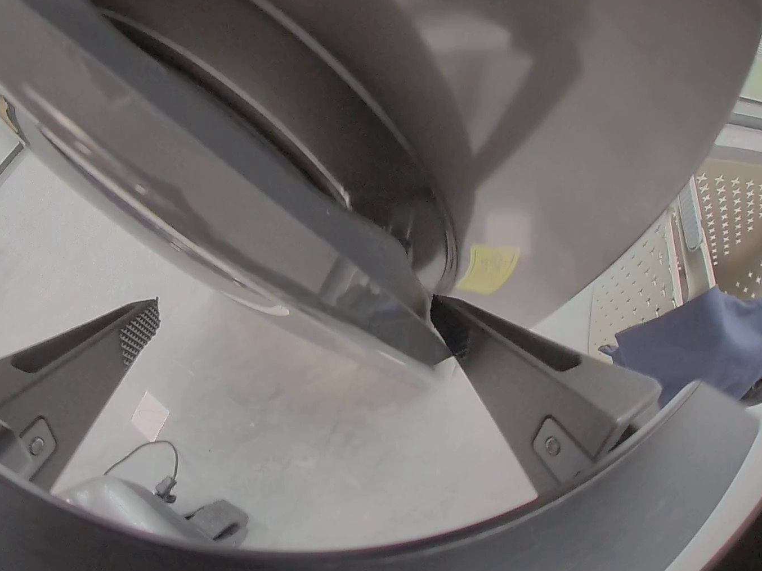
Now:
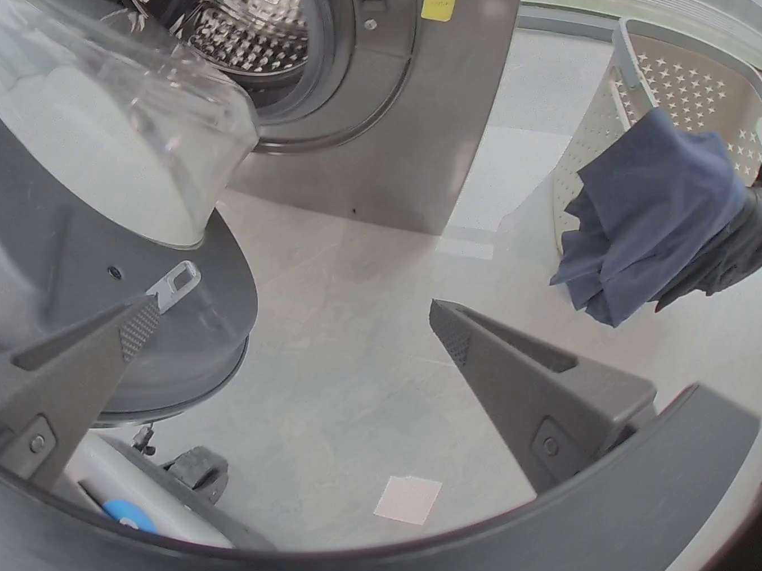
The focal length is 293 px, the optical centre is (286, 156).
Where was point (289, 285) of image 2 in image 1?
[300, 404]
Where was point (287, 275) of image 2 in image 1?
[299, 393]
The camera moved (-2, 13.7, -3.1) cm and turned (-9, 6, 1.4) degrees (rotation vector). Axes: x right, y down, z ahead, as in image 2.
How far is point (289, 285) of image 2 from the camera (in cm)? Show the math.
In image 1: (300, 404)
Lens distortion: too large to triangulate
Depth by eye ≈ 55.0 cm
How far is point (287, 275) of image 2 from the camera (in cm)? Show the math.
In image 1: (299, 393)
Lens distortion: too large to triangulate
Depth by eye ≈ 56.2 cm
